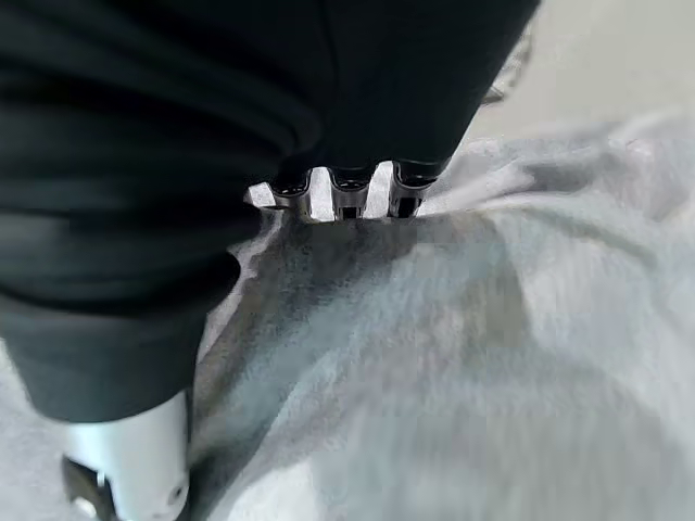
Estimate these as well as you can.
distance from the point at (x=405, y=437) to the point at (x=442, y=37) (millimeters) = 80
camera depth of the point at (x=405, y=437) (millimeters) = 83
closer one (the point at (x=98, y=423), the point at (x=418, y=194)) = point at (x=98, y=423)
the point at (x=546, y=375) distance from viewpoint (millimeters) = 120
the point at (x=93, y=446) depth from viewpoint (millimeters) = 78
